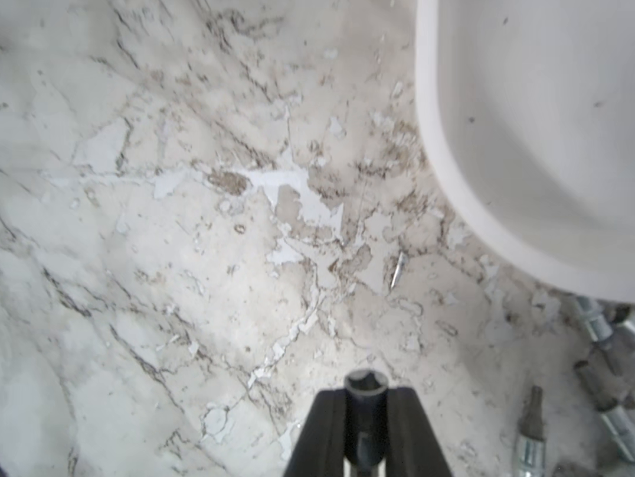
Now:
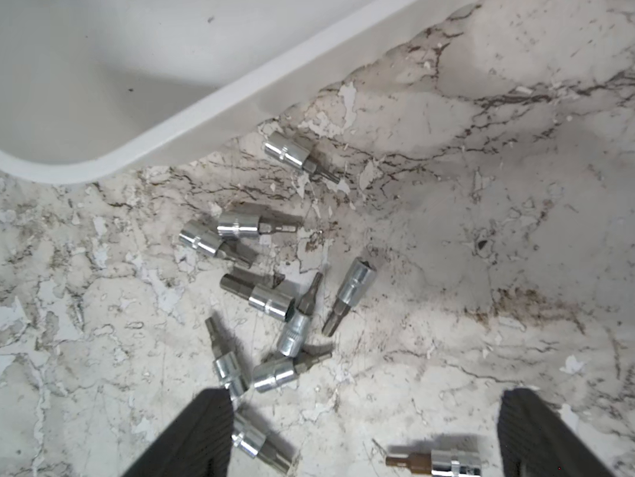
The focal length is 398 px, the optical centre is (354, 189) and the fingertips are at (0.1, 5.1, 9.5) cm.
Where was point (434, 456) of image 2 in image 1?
out of view
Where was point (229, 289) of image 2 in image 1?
[588, 382]
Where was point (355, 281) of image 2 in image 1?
out of view
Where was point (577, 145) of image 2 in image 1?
out of view
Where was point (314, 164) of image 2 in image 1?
out of view
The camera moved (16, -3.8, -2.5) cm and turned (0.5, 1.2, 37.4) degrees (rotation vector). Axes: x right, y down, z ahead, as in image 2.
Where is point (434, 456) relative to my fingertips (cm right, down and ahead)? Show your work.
In image 1: out of view, so can't triangulate
Depth by eye ≈ 16.1 cm
Right of the camera ≈ 3.2 cm
Down from the camera ≈ 10.1 cm
Offset = (right, down, depth) − fingertips = (3.2, 10.1, 16.1) − (0.1, 5.1, 9.5) = (3.1, 5.0, 6.6) cm
Is that point where the fingertips would close? no
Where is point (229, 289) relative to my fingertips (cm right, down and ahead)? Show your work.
In image 1: (588, 382)
Lens distortion: small
Without the rotation = (588, 382) rotated by (-0.5, -1.2, -37.4) degrees = (647, 206)
Disparity in x = 647 − 229 = 418 px
Pixels from centre = 647 − 354 = 293 px
Depth = (focal length × move right − pixels from centre × move ahead) / disparity = (398 × 16 − 293 × (-2.5)) / 418 = (6368 − (-732.5)) / 418 = 7100.5 / 418 = 17.0 cm
Right of the camera ≈ -5.4 cm
Down from the camera ≈ 4.0 cm
Offset = (right, down, depth) − fingertips = (-5.4, 4.0, 17.0) − (0.1, 5.1, 9.5) = (-5.5, -1.1, 7.5) cm
Is that point where the fingertips would close? no
